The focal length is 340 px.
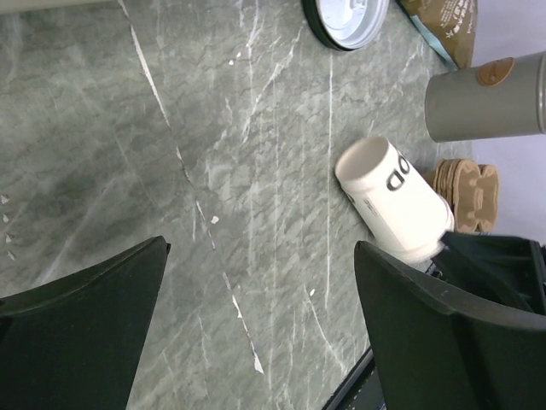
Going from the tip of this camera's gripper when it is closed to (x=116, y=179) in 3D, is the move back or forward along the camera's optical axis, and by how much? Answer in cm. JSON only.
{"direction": "forward", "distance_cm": 5.6}

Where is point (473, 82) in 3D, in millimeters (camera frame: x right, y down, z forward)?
(275, -169, 449)

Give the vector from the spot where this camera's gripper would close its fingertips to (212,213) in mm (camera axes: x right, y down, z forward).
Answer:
(-39, -12, 105)

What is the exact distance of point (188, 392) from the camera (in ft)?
0.818

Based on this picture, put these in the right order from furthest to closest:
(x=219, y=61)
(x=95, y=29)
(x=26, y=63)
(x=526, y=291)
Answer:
(x=526, y=291) > (x=219, y=61) > (x=95, y=29) > (x=26, y=63)

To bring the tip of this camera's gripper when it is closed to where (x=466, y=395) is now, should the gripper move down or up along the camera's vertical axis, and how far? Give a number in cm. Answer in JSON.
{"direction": "down", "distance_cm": 2.1}

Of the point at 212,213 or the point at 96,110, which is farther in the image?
the point at 212,213

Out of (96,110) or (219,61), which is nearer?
(96,110)

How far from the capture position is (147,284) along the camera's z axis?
129mm

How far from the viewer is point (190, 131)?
0.778 feet

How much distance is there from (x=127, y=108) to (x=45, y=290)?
0.491 ft

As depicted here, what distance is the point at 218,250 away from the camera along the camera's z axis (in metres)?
0.260

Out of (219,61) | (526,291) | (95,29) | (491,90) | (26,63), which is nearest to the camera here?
(26,63)

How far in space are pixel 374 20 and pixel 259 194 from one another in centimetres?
21.1

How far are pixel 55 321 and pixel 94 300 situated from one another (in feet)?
0.053

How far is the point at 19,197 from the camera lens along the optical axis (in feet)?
0.566

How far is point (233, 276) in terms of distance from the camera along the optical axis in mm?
272

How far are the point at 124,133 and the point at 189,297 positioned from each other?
0.403 ft

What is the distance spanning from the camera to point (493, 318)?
67mm

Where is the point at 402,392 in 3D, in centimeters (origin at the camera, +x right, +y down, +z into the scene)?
(3.7, 5.3, 9.4)

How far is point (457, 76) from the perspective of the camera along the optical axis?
0.473 meters

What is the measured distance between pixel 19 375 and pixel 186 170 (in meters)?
0.182

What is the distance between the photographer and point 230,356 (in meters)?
0.275

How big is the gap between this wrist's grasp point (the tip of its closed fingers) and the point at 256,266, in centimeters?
14.3

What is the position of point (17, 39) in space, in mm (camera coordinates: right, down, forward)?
(-129, -85, 168)

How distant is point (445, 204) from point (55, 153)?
35.3cm

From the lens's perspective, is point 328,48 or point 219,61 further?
point 328,48
